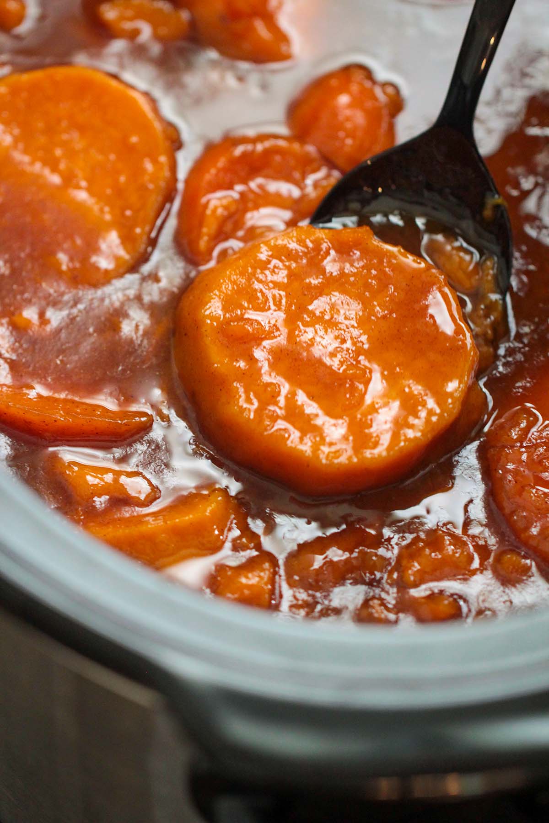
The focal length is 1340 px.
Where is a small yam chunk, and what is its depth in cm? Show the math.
Location: (323, 360)
Edges: (174, 342), (473, 374)
Size in the image = sqrt((473 - 174)^2 + (374 - 342)^2) = 301 px
Physical size ≈ 5.8 cm
Depth = focal length * physical size / size in the image = 1340 * 5.8 / 301 = 25.8 cm
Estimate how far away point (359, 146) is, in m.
0.301
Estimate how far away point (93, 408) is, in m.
0.259
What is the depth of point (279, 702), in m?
0.191
